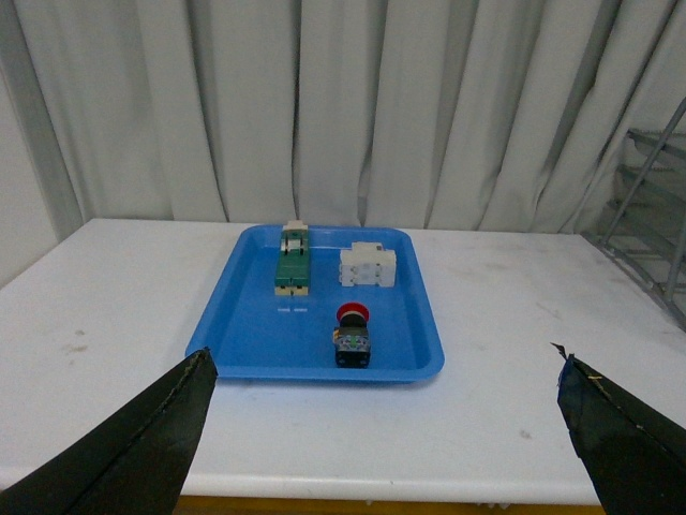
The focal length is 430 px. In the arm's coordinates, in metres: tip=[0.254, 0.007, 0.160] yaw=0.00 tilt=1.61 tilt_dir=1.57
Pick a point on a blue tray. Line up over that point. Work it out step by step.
Blue tray: pixel (256, 333)
Spot straight below the gripper: below the image
Error right in the image ≈ -0.100 m
Error up in the image ≈ 0.328 m
Image right, in the arm's axes = (cos(yaw), sin(yaw)) = (cos(0.00), sin(0.00)) = (1.000, 0.000)
Image up, in the arm's axes = (-sin(yaw), cos(yaw)) = (0.000, 1.000)
Move = error right · image right + error up · image up = -0.100 · (1.000, 0.000) + 0.328 · (0.000, 1.000) = (-0.100, 0.328) m
New position = tip + move = (0.254, 0.007) + (-0.100, 0.328) = (0.154, 0.335) m
Length of the move = √((-0.100)² + 0.328²) = 0.343 m
Lined up already (within 0.02 m)? 0.343 ≥ 0.02, so no
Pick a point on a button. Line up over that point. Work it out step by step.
Button: pixel (354, 335)
Spot straight below the gripper: below the image
Error right in the image ≈ 0.013 m
Error up in the image ≈ 0.288 m
Image right, in the arm's axes = (cos(yaw), sin(yaw)) = (cos(0.00), sin(0.00)) = (1.000, 0.000)
Image up, in the arm's axes = (-sin(yaw), cos(yaw)) = (0.000, 1.000)
Move = error right · image right + error up · image up = 0.013 · (1.000, 0.000) + 0.288 · (0.000, 1.000) = (0.013, 0.288) m
New position = tip + move = (0.254, 0.007) + (0.013, 0.288) = (0.267, 0.295) m
Length of the move = √(0.013² + 0.288²) = 0.288 m
Lined up already (within 0.02 m)? 0.288 ≥ 0.02, so no
